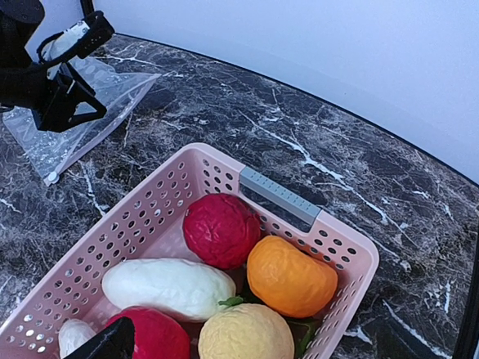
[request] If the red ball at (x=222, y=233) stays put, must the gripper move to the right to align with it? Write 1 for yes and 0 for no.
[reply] 0
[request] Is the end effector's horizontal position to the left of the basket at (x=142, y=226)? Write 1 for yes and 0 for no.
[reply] 0
